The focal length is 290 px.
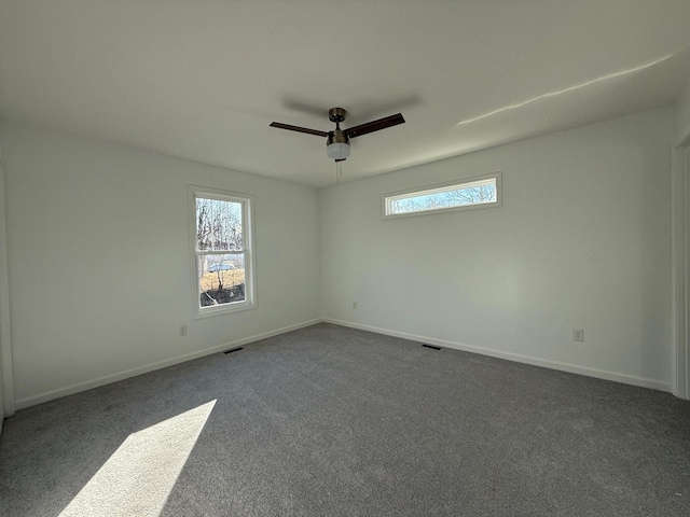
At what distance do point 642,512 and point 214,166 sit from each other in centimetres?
485

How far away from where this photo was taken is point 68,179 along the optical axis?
2.82 meters

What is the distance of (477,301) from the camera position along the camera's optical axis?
3.66m

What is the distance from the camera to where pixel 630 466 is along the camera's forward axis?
171cm

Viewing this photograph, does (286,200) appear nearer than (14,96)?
No

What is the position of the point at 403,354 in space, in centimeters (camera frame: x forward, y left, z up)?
(364, -75, -123)

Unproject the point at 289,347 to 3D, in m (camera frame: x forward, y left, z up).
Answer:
(4.01, 0.78, -1.25)

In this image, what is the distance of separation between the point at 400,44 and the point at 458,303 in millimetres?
3049

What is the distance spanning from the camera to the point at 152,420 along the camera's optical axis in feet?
7.55

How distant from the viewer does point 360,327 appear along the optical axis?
4.86 meters

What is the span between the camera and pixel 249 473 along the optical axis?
1.73 m

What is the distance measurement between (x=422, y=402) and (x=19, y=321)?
3.65m

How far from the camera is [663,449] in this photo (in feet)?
6.06

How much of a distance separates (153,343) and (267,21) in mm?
3434

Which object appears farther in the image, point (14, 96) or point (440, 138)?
point (440, 138)

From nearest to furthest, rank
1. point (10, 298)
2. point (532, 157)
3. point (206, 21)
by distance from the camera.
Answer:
point (206, 21) < point (10, 298) < point (532, 157)

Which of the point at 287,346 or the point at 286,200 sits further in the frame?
the point at 286,200

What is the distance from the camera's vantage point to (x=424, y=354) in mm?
3627

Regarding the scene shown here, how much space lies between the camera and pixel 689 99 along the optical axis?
2.18 metres

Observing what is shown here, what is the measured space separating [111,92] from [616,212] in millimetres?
4519

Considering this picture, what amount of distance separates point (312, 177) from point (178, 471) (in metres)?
3.91

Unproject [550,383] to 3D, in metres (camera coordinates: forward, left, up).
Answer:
(2.78, -2.00, -1.22)

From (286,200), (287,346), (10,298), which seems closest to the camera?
(10,298)
